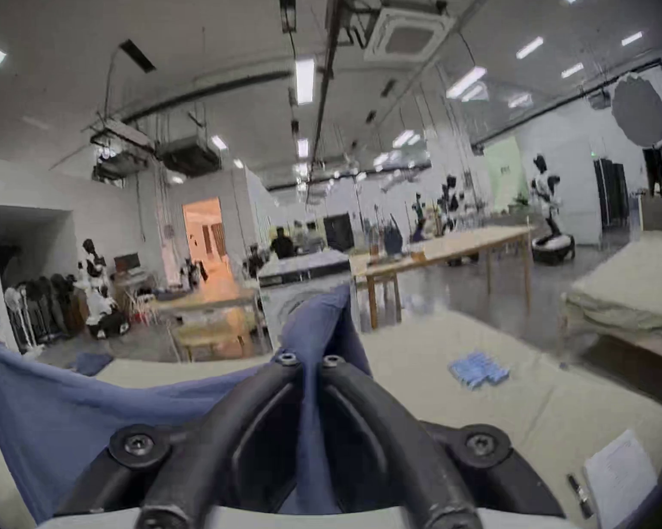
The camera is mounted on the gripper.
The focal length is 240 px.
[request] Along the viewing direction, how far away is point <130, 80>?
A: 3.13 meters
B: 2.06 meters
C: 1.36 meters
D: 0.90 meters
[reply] A
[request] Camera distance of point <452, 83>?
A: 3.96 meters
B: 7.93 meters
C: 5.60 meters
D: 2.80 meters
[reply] C
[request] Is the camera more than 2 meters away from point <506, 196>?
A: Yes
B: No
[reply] A
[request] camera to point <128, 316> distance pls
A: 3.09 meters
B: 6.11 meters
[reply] A
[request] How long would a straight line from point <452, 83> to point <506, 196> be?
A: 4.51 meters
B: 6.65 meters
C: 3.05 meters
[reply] A
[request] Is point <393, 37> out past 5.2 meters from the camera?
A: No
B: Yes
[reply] A
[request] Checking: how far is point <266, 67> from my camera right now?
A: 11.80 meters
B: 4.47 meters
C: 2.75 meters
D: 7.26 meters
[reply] B
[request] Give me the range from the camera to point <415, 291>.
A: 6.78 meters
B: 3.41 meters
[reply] B
